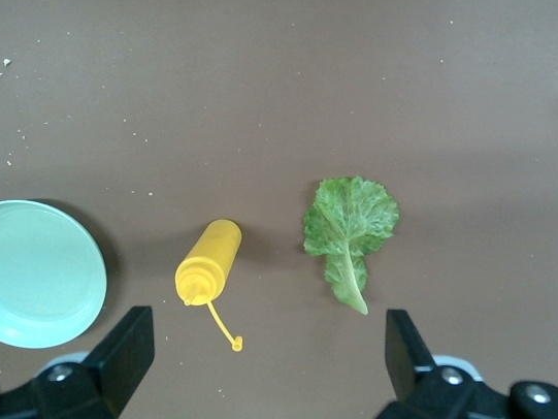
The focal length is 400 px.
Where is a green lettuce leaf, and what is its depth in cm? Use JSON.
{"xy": [351, 220], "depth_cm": 49.6}
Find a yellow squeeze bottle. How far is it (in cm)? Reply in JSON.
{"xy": [201, 275], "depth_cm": 36.6}
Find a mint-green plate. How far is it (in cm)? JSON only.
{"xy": [36, 275], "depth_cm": 51.9}
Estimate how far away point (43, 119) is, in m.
0.487
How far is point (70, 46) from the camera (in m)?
0.472
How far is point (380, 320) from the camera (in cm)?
54.1
